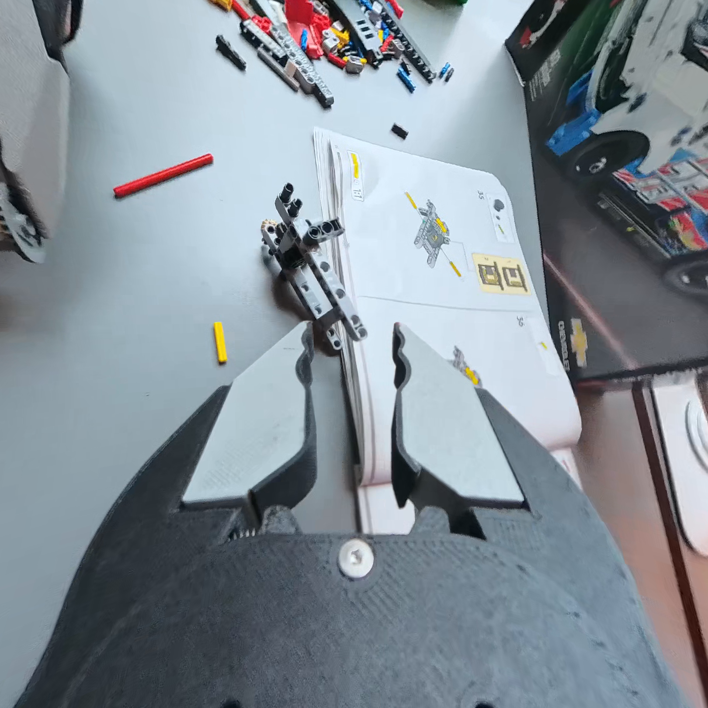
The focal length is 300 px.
Which has more distance from the camera: the spot at (119,388) or the spot at (611,159)?
A. the spot at (119,388) B. the spot at (611,159)
Answer: B. the spot at (611,159)
Work out how far the spot at (270,393) is from the spot at (165,135).
A. 446 mm B. 206 mm C. 657 mm D. 303 mm
Answer: B. 206 mm
Along the optical axis, what's the offset from the spot at (351,510) to the spot at (696,647)?
A. 27 mm B. 73 mm C. 17 mm D. 45 mm
Answer: B. 73 mm
Quick one: depth of the spot at (615,347)?
A. 230 mm B. 53 mm C. 110 mm
Answer: A. 230 mm
Estimate the camera's range to the spot at (165,135).
A. 191 mm B. 334 mm C. 109 mm D. 62 mm
Answer: A. 191 mm
